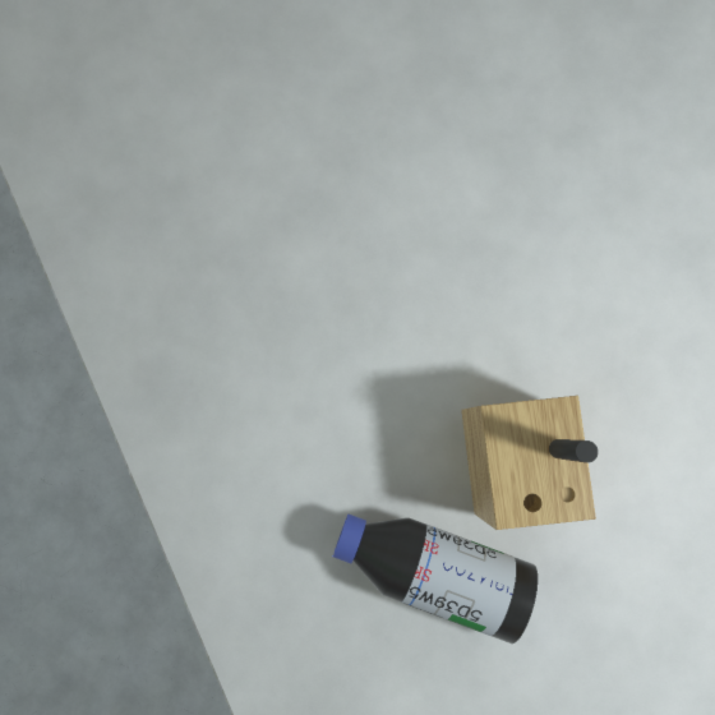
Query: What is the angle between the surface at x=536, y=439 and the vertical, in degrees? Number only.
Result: 90
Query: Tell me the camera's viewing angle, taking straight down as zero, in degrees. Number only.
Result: 6
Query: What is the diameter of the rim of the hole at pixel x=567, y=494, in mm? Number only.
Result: 9
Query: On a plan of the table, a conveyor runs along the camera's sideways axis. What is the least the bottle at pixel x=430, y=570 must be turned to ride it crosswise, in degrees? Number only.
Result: 69
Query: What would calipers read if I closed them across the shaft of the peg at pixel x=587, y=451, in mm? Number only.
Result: 12
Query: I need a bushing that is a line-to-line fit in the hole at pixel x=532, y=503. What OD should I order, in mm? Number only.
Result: 11
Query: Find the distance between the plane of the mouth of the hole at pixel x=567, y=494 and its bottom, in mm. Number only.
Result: 4
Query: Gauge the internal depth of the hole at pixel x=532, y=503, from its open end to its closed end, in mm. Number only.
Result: 18
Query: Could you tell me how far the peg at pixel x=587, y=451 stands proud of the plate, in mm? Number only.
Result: 51
